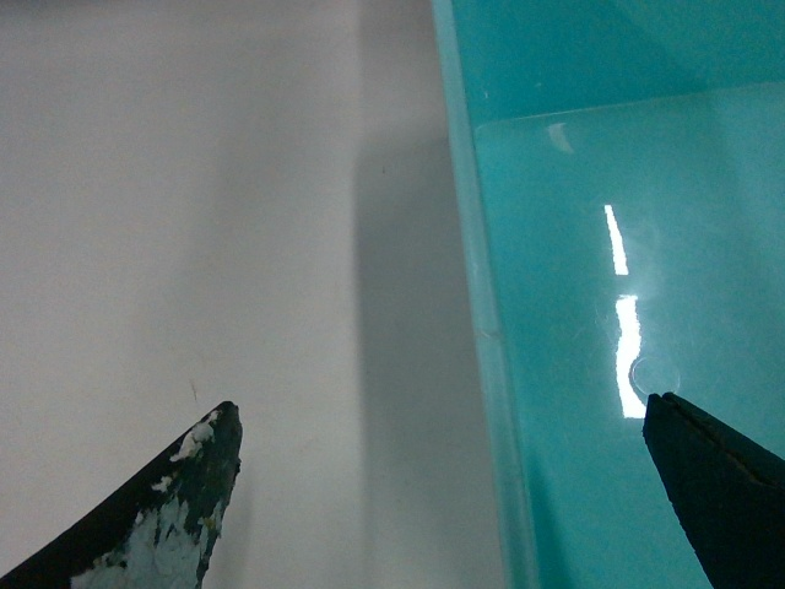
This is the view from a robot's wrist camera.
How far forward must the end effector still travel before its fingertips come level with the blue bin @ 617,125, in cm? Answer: About 13.4 centimeters.
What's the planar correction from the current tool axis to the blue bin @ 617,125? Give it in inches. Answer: Go 3.1 inches to the right and 1.2 inches up.
